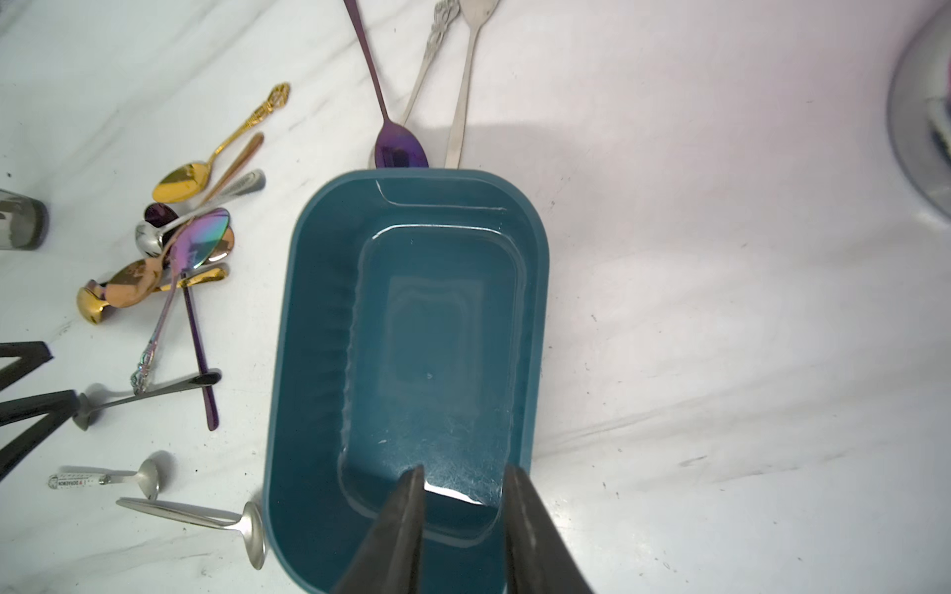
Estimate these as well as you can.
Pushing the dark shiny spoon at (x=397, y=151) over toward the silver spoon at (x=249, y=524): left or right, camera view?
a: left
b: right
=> a
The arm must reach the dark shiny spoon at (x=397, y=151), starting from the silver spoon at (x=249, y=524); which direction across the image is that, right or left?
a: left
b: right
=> b
